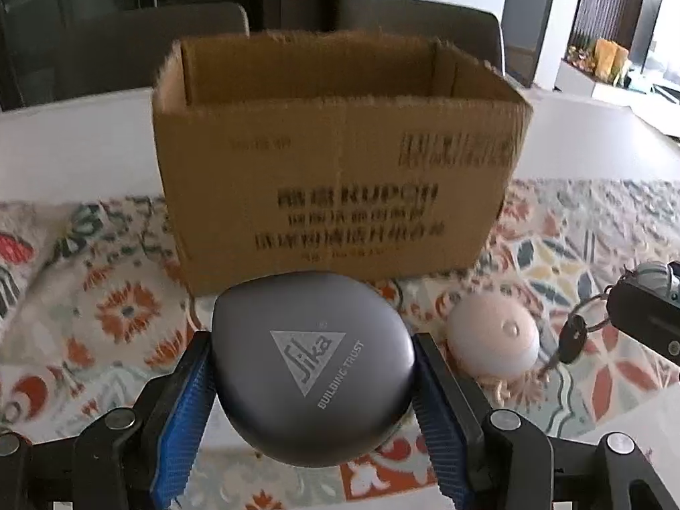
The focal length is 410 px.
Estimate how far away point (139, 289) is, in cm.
29.7
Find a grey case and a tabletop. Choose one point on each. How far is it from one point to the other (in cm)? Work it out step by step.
Grey case: at (313, 372), depth ≈ 9.5 cm
Tabletop: at (618, 157), depth ≈ 51.0 cm
Offset in the image plane ≈ 50.9 cm
Depth offset = 51.0 - 9.5 = 41.5 cm
Distance = √(offset in the image plane² + depth offset²) = √(50.9² + 41.5²) = 65.7 cm
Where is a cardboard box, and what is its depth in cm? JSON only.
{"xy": [337, 164], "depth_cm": 22.8}
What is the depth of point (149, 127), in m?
0.489
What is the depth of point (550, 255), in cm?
34.3
